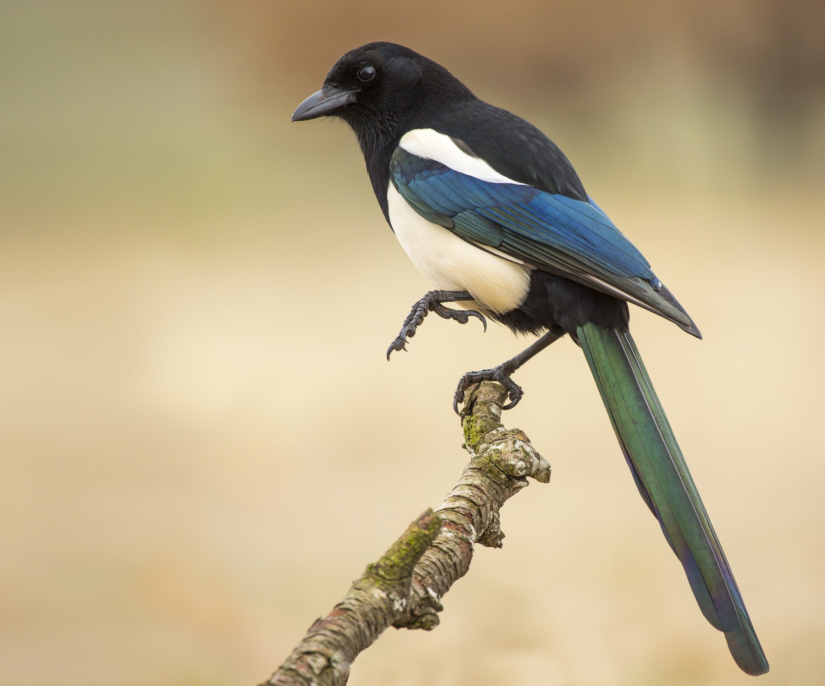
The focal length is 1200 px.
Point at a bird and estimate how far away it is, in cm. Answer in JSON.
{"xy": [529, 274], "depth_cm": 65.8}
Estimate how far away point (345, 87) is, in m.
0.738
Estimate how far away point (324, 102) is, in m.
0.738
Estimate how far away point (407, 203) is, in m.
0.684
